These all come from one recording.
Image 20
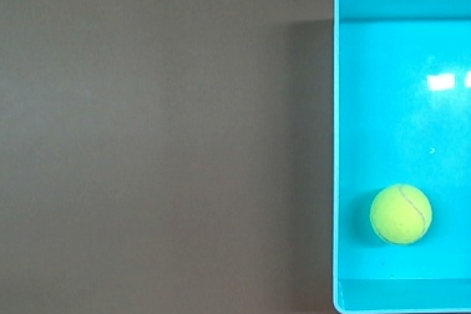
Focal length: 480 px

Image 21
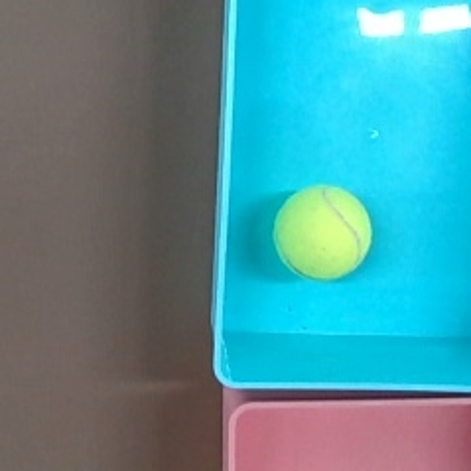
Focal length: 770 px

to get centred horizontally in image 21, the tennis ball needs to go left.
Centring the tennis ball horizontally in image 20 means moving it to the left.
